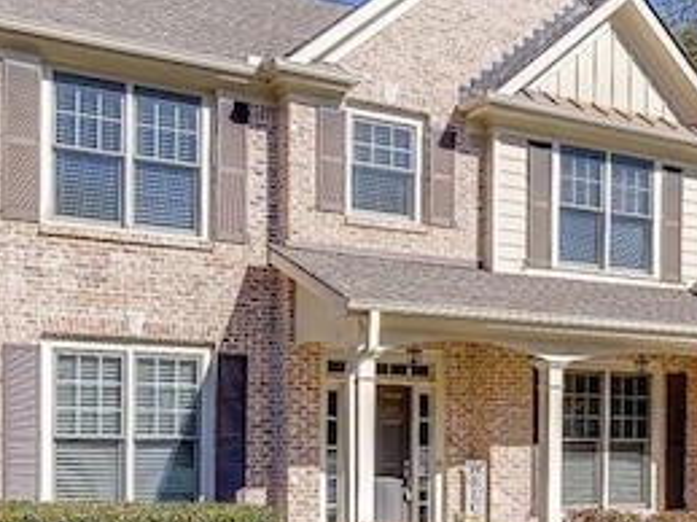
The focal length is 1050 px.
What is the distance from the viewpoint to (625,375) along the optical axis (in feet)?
48.0

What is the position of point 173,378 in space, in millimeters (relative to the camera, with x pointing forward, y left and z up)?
(12014, 1931, -1318)

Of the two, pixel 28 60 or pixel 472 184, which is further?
pixel 472 184

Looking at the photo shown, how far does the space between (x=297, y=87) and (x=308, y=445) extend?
418 centimetres

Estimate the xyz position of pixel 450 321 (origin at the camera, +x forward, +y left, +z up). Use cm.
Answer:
(1154, -114, -67)

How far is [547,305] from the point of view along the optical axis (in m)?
12.4

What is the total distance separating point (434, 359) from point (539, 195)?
8.58 ft

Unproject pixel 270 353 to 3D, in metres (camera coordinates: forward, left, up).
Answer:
(12.45, 0.89, -1.09)

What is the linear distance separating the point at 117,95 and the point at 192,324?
2637mm

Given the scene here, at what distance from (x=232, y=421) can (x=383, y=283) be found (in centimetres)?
232

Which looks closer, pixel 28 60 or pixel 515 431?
pixel 28 60

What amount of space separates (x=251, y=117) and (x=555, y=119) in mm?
3950

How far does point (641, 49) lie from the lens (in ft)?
48.3

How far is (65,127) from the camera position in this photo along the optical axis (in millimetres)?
11766

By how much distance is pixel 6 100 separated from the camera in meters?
11.4

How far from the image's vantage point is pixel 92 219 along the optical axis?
11790 millimetres

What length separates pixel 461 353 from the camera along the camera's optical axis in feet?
44.7

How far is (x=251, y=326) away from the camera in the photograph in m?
12.4

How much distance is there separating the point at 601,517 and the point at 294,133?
224 inches

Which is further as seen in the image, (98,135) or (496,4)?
(496,4)

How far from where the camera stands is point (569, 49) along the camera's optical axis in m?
14.0
